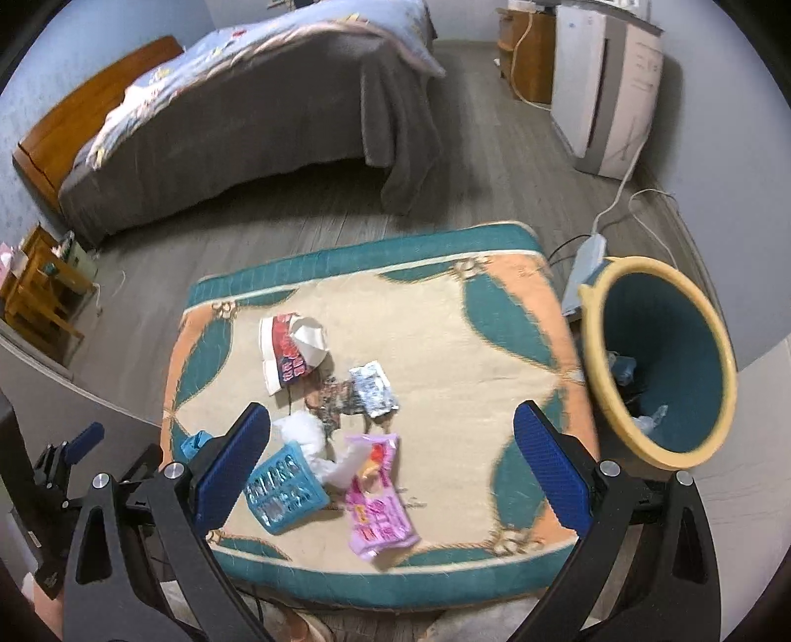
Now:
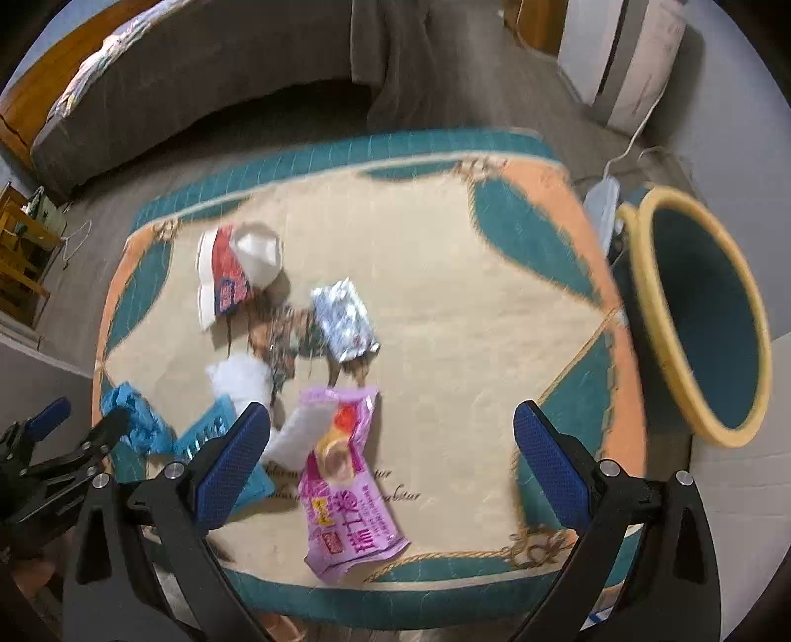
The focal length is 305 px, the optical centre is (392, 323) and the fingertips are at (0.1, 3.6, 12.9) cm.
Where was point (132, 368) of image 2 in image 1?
[203, 419]
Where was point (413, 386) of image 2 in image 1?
[420, 432]
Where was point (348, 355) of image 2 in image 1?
[377, 413]
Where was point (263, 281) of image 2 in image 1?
[316, 361]
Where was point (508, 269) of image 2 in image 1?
[487, 348]
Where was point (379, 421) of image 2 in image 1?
[398, 455]
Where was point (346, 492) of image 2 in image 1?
[377, 501]
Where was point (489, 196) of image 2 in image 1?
[475, 290]
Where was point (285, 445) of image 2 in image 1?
[337, 472]
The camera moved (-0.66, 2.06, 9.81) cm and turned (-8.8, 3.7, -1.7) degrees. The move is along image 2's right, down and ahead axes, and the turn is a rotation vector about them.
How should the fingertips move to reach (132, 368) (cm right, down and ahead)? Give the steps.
Match in image 1: (203, 419)
Lens distortion: too large to triangulate
Depth by eye ≈ 20.9 cm
Right of the camera ≈ -24.8 cm
Down from the camera ≈ 4.4 cm
Offset = (right, down, depth) - fingertips = (-24.8, 4.4, 20.9) - (0.1, 3.6, 12.9) = (-24.9, 0.8, 8.0) cm
Would the fingertips close on that exact spot? no
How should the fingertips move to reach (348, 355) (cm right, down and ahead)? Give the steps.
Match in image 1: (377, 413)
Lens distortion: small
With the camera's turn undone = (377, 413) rotated by (8.8, -3.7, 1.7) degrees = (356, 363)
Disparity in x = 356 - 348 = 8 px, too small to triangulate
Depth by eye ≈ 18.9 cm
Right of the camera = (x - centre x) * depth / focal length = (348 - 392) * 18.9 / 305 = -2.7 cm
Down from the camera = (y - centre y) * depth / focal length = (355 - 323) * 18.9 / 305 = 2.0 cm
Offset = (right, down, depth) - fingertips = (-2.7, 2.0, 18.9) - (0.1, 3.6, 12.9) = (-2.8, -1.6, 6.0) cm
Would the fingertips close on that exact spot? no
